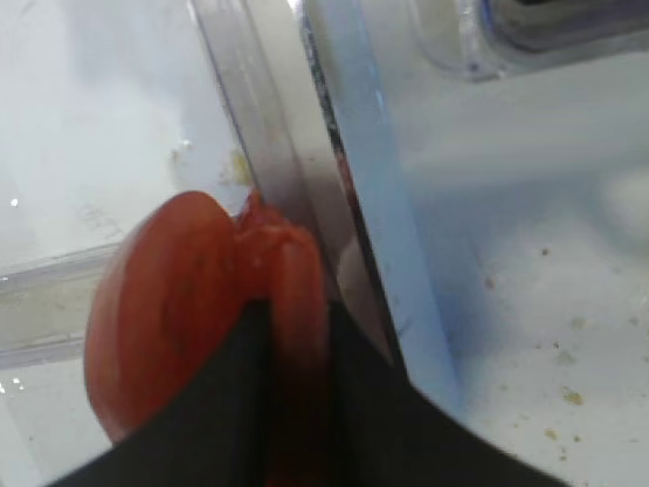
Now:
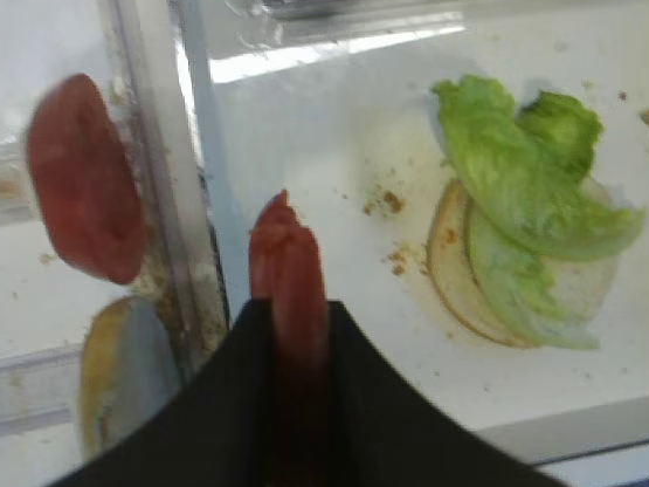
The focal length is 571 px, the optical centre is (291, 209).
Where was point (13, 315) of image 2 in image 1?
hidden
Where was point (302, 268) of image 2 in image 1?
moved
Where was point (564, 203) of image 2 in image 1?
out of view
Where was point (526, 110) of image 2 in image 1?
out of view
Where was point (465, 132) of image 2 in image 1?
out of view
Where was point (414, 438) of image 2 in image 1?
on the gripper
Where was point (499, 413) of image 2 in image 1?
out of view
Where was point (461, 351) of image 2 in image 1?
out of view
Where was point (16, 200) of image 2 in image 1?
hidden
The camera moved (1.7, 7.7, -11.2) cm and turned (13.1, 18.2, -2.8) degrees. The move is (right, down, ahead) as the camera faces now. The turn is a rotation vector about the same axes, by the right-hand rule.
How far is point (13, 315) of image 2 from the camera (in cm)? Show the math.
In image 1: hidden, so can't triangulate
Estimated depth ≈ 27.6 cm
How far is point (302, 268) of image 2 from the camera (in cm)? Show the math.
In image 1: it moved, so can't triangulate
Estimated depth ≈ 10.2 cm
